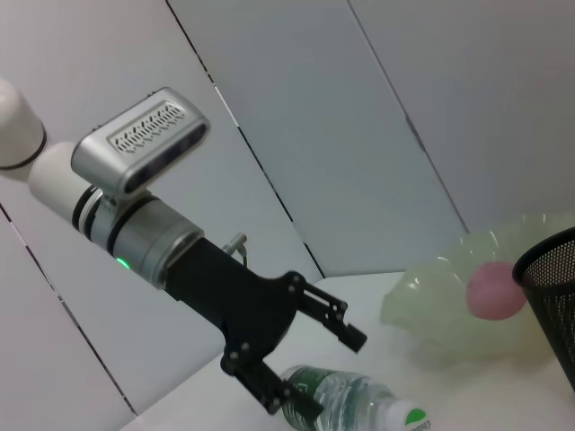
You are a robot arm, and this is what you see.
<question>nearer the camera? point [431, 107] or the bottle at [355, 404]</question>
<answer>The bottle at [355, 404]</answer>
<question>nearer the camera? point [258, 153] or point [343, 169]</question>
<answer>Point [343, 169]</answer>
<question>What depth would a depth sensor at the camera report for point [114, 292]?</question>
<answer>87.3 cm</answer>
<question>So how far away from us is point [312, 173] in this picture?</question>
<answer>87.9 cm</answer>
